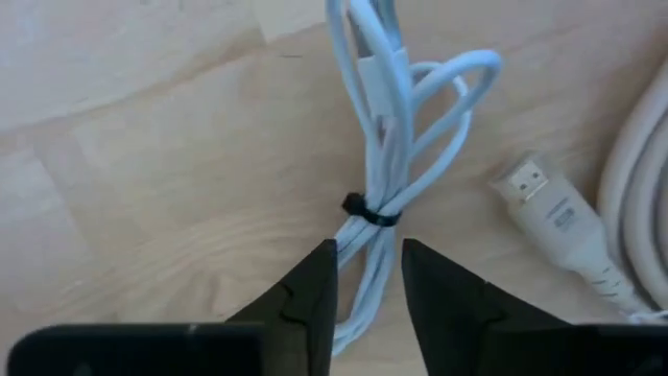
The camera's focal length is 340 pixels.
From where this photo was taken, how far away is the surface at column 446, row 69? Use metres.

0.085

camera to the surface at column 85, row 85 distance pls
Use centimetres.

11.4

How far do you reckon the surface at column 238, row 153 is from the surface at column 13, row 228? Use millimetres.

101

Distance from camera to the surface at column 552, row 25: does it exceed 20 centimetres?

no

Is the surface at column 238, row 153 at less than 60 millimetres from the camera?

no

